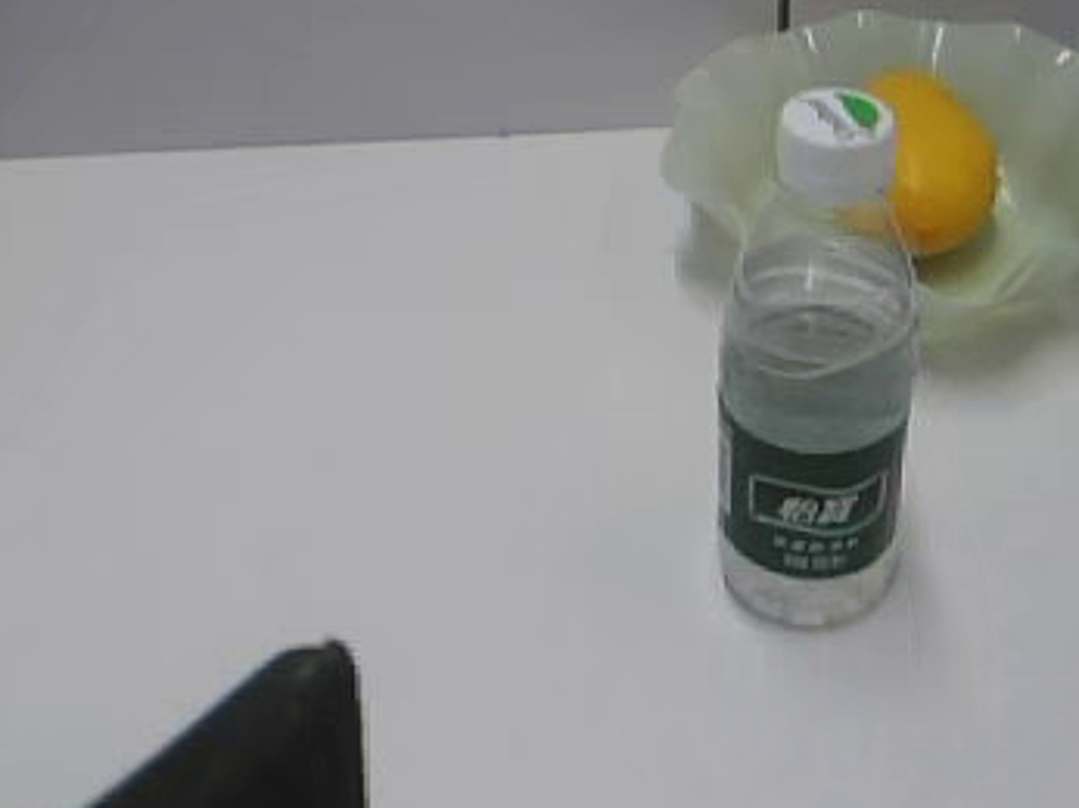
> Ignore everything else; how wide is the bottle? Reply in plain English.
I'd put it at 5.6 centimetres.
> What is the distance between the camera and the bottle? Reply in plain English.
42.9 centimetres, roughly.
